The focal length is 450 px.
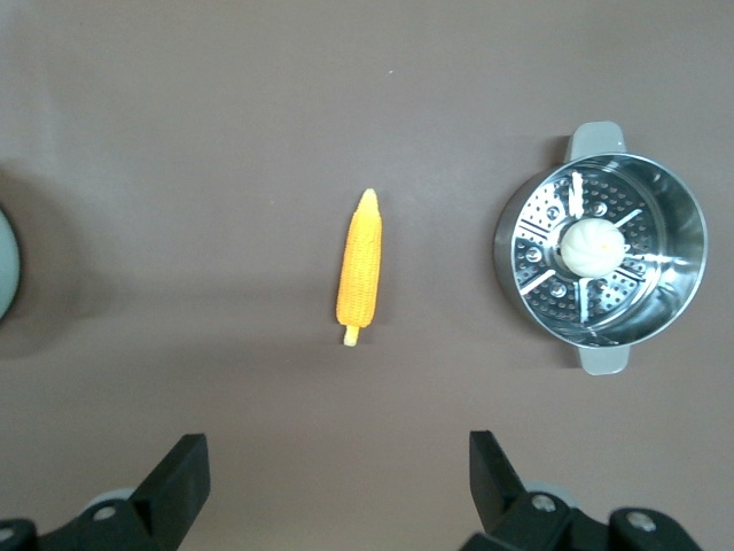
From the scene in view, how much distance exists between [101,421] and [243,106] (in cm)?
48.4

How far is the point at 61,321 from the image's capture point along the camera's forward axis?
2.000 ft

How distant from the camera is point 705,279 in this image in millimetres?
603

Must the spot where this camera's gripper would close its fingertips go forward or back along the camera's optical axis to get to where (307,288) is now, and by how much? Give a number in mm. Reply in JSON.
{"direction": "forward", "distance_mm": 442}

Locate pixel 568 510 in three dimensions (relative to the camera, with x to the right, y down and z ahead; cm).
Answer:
(4.6, 5.4, 10.2)

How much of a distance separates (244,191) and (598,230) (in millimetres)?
463

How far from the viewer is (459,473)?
635 mm

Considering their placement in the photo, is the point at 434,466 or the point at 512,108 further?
the point at 434,466

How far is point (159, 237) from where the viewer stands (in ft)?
1.957

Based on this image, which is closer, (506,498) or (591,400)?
(506,498)

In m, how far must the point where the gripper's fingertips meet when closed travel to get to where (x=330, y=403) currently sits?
0.476

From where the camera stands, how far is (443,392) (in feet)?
2.041

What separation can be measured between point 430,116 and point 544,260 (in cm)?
24.4

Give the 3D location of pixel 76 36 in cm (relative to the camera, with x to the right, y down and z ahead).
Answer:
(-37.8, -31.1, 56.7)

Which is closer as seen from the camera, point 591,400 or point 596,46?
point 596,46

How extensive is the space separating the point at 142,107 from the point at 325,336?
0.387 m

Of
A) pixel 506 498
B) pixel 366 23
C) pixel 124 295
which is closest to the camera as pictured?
pixel 506 498

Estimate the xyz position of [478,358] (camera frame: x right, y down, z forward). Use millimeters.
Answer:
(152, 113, 617)

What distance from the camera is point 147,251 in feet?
1.965

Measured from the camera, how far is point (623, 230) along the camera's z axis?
58.9cm

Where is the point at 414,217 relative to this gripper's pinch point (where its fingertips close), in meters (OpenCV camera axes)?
(0.071, -0.140, 0.431)

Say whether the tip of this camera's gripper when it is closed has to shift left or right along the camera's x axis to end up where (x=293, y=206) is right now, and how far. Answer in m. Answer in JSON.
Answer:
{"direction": "left", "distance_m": 0.092}

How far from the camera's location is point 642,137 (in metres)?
0.581

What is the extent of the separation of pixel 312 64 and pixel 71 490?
69.0cm

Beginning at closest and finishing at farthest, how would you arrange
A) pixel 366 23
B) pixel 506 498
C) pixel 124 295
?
pixel 506 498
pixel 366 23
pixel 124 295

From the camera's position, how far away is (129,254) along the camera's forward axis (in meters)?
0.599

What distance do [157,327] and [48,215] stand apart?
0.209 meters
